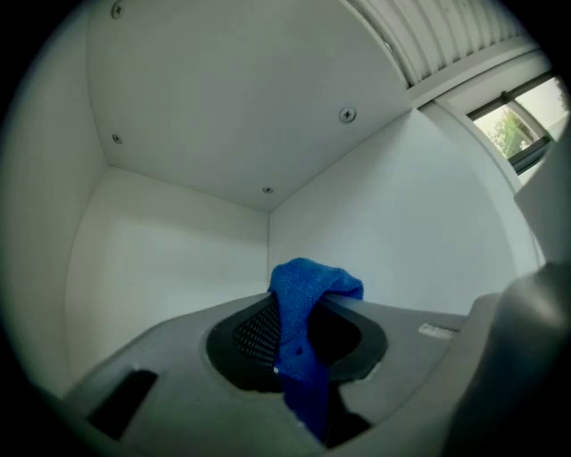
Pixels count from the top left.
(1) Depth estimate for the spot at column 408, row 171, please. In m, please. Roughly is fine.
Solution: That's 0.08 m.
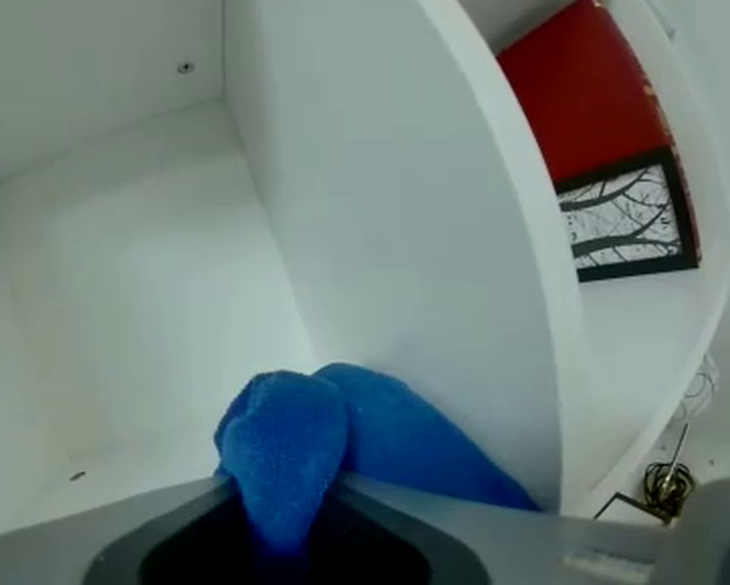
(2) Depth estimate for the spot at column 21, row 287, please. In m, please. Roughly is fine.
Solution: That's 0.17 m.
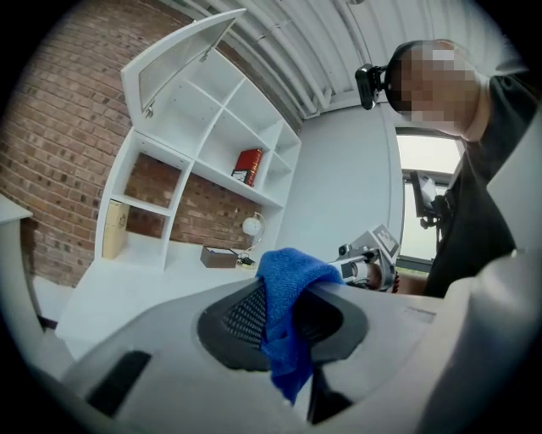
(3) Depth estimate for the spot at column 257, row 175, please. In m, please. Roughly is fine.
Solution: That's 0.82 m.
